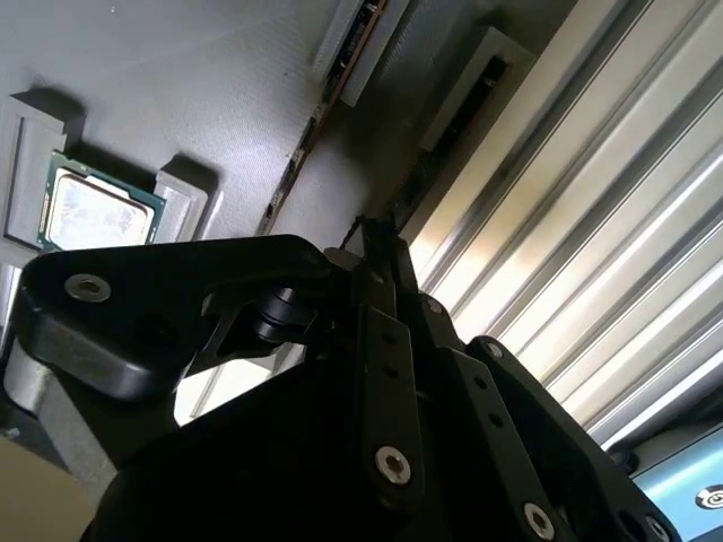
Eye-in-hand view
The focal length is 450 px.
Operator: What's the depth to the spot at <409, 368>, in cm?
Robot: Roughly 8.6 centimetres.
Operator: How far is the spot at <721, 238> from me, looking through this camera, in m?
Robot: I'd say 0.174 metres.
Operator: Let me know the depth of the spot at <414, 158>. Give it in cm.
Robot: Estimated at 15.5 centimetres.
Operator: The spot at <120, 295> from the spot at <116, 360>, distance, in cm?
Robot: About 1.4 centimetres.
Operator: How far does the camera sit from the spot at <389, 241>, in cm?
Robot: 15.0 centimetres, roughly.
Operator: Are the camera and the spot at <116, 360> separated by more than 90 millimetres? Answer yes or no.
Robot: No.
